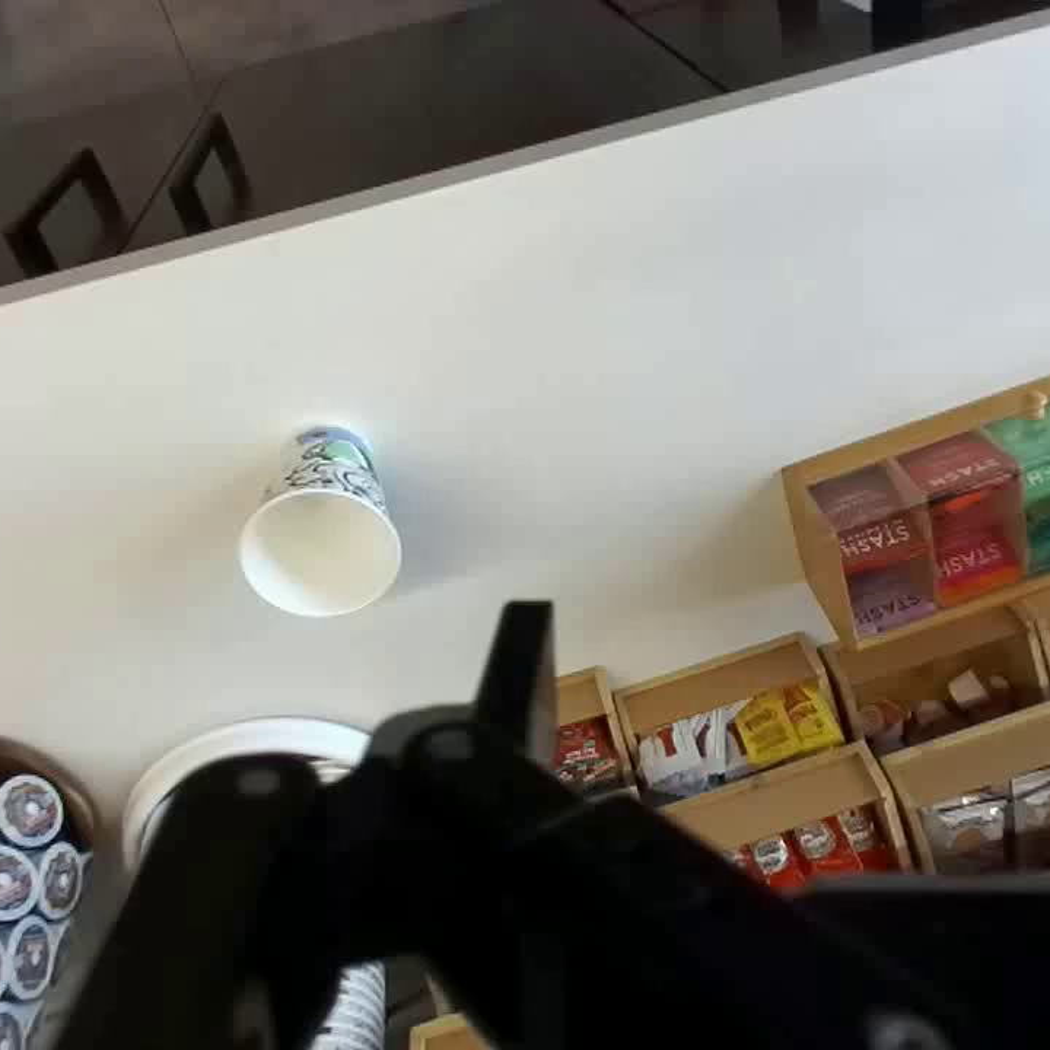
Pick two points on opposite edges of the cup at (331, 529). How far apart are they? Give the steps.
True span ≈ 10.1 cm
Endpoints: (287, 609), (371, 461)
Span in the image = √((371 − 287)² + (609 − 461)²) = 170 px
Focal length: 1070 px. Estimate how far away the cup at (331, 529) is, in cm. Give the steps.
Depth = focal length × true span ÷ span in the image = 1070 × 10.1 ÷ 170 = 63.6 cm
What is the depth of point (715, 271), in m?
0.691
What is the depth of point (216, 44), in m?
1.340
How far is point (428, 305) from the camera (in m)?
0.665
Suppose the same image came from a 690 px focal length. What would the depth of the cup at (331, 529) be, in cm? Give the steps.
Depth = focal length × true span ÷ span in the image = 690 × 10.1 ÷ 170 = 41.0 cm
